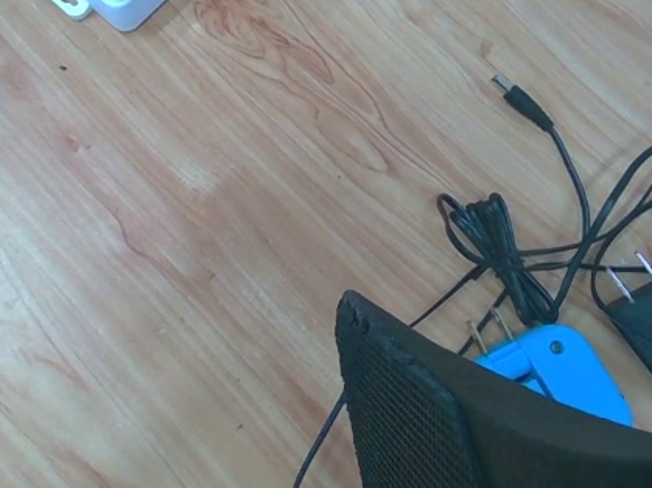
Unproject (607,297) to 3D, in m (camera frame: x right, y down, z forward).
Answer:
(0.124, 0.024, 0.334)

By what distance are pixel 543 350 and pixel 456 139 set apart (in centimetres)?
10.5

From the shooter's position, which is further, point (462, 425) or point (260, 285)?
point (260, 285)

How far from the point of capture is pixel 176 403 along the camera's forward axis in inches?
11.86

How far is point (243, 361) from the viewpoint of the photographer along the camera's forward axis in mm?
309

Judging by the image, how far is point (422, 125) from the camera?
0.34 m

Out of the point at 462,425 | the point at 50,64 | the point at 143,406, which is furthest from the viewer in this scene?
the point at 50,64

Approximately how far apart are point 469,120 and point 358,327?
23.2 centimetres

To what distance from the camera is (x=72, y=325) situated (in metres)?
0.30

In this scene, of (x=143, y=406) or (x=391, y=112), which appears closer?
(x=143, y=406)

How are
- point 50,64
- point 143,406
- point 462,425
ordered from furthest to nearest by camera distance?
point 50,64 > point 143,406 > point 462,425

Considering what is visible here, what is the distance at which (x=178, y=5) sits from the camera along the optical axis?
0.34 meters

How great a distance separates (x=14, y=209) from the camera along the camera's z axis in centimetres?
30.8

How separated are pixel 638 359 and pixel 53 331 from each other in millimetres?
263

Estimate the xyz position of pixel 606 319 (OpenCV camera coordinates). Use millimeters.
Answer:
(122, 33, 332)

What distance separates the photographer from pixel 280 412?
0.31 m

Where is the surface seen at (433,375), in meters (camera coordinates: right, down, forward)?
(0.015, 0.019, 0.101)

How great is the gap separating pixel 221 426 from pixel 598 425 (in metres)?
0.24

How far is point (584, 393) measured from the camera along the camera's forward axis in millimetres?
308

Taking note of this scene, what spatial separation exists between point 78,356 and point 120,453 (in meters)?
0.05

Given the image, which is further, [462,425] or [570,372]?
[570,372]

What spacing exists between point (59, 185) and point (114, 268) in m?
0.05

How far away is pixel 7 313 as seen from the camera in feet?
0.98
